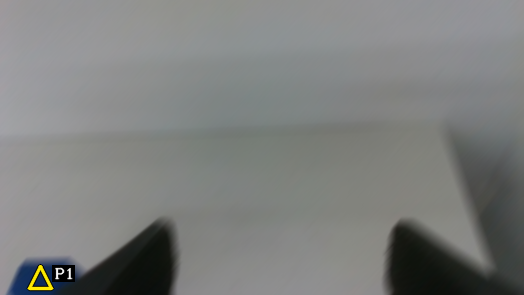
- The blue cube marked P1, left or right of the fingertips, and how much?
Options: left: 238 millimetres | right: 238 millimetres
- left: 238 millimetres
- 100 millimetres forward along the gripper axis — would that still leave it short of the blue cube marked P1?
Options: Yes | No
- Yes
